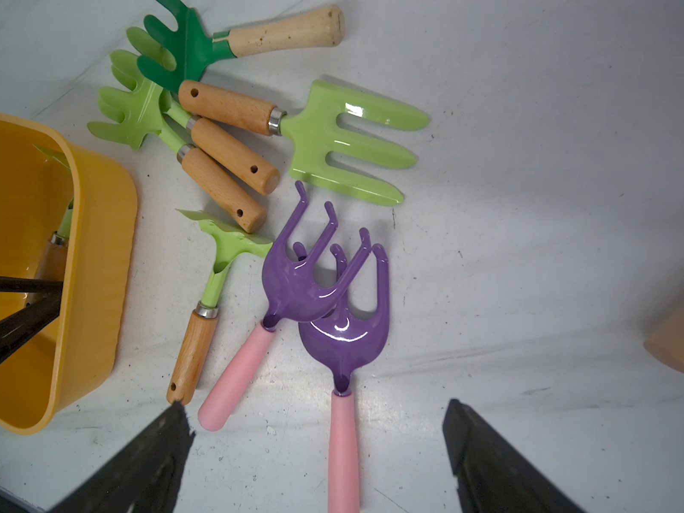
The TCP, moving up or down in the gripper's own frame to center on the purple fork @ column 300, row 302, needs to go 3.9 cm down.
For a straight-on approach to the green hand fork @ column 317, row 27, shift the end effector 0.3 cm to the left and 13.2 cm up.
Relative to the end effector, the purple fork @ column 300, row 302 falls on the left.
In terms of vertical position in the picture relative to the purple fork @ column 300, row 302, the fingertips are further down.
